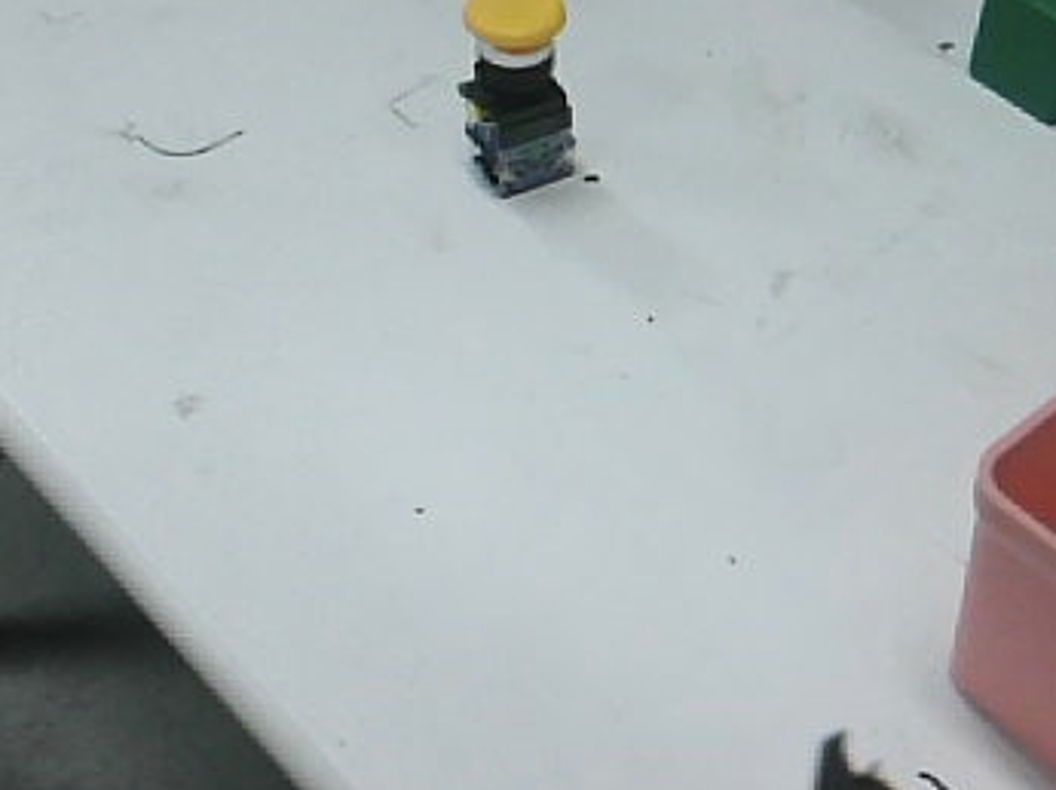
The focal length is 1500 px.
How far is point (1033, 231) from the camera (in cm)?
61.2
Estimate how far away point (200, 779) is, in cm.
123.7
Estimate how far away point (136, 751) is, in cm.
125.0
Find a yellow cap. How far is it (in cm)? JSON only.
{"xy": [509, 13], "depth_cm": 56.1}
